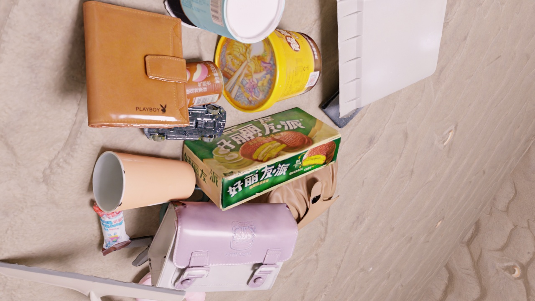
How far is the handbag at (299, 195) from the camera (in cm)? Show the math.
Opposite edges: (248, 202), (337, 163)
Physical span: about 18.7 cm
Apparent span = sqrt((337 - 248)^2 + (202 - 163)^2) = 97 px
Focal length: about 380 px
Depth = focal length * physical span / apparent span = 380 * 18.7 / 97 = 73.3 cm
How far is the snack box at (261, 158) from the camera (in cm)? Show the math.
Opposite edges: (195, 178), (338, 132)
Physical span: about 24.3 cm
Apparent span = sqrt((338 - 195)^2 + (178 - 132)^2) = 150 px
Depth = focal length * physical span / apparent span = 380 * 24.3 / 150 = 61.6 cm
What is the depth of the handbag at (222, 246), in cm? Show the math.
Opposite edges: (150, 246), (294, 248)
Physical span: about 22.2 cm
Apparent span = sqrt((294 - 150)^2 + (248 - 246)^2) = 144 px
Depth = focal length * physical span / apparent span = 380 * 22.2 / 144 = 58.6 cm
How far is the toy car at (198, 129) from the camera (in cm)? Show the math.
Opposite edges: (143, 128), (223, 128)
Physical span: about 11.3 cm
Apparent span = 223 - 143 = 80 px
Depth = focal length * physical span / apparent span = 380 * 11.3 / 80 = 53.7 cm
